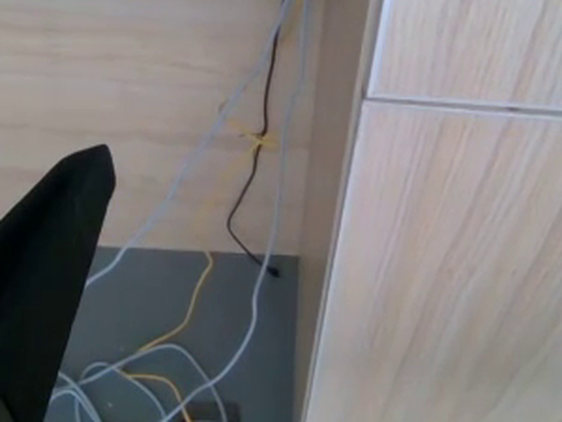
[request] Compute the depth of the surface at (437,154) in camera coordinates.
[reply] 0.405 m
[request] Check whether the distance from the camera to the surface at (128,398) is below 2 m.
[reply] Yes
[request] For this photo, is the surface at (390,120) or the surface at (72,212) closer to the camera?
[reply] The surface at (72,212)
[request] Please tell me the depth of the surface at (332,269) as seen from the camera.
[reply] 0.502 m
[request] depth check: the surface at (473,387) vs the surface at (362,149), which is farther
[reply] The surface at (473,387)
